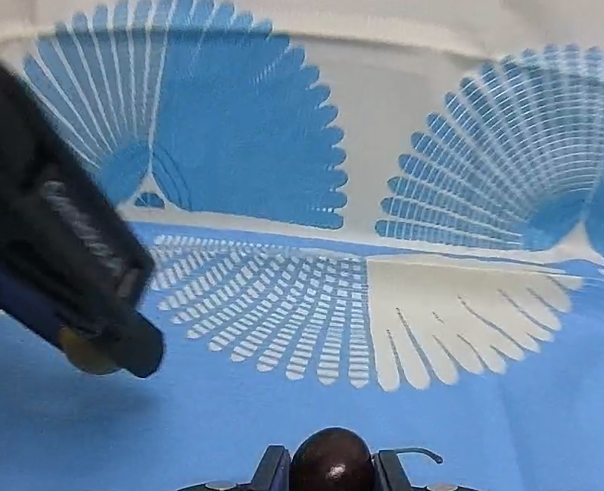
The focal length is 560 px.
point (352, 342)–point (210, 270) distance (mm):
103
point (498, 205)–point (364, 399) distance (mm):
186
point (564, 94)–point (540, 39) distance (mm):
40
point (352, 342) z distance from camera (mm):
277
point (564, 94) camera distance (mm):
337
